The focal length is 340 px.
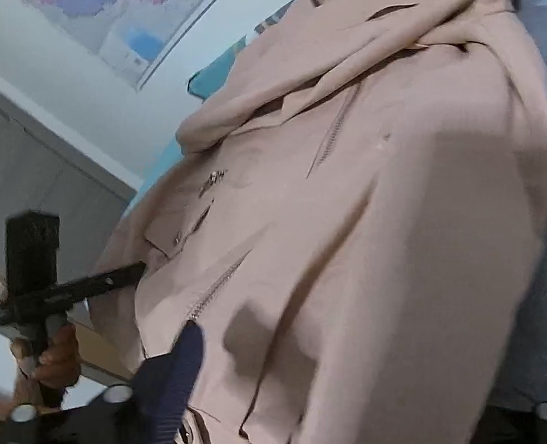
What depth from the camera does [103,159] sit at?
1497 millimetres

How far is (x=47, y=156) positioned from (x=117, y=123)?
0.516 m

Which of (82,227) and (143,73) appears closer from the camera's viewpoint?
(143,73)

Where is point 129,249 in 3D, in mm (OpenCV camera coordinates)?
(-164, 29, 368)

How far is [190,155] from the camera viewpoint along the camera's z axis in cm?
41.0

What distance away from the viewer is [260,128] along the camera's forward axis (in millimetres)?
321

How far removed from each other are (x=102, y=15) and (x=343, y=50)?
719mm

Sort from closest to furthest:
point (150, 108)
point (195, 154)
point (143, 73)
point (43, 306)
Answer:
point (43, 306)
point (195, 154)
point (143, 73)
point (150, 108)

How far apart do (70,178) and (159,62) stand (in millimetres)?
954

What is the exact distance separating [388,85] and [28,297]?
0.355m

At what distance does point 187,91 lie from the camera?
0.794 metres

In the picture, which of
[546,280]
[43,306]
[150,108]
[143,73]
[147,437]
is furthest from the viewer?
[150,108]

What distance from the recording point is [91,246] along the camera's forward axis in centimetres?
143.7

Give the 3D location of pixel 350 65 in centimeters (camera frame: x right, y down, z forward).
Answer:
(5.3, -11.1, 22.1)

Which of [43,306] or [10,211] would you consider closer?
[43,306]

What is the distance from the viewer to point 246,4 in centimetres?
51.3

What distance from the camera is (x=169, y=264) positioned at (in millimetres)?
292

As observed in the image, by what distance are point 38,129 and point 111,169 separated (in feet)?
1.428

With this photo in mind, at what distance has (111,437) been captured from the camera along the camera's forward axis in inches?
2.32

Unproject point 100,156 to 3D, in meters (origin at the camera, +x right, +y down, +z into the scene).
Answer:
(-0.832, -0.329, 1.486)

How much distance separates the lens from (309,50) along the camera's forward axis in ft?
0.913

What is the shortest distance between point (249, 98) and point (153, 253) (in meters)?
0.184

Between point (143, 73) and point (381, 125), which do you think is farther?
point (143, 73)
